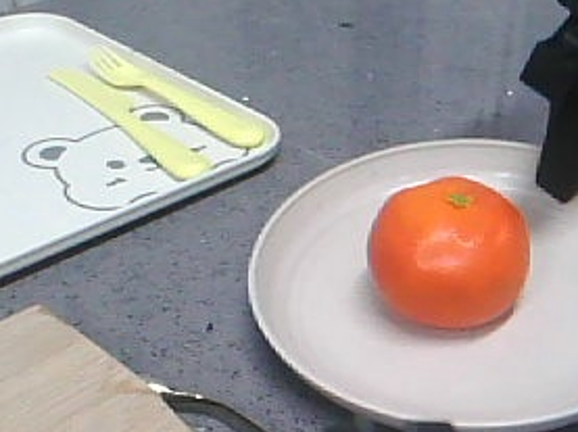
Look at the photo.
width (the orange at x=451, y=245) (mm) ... 71
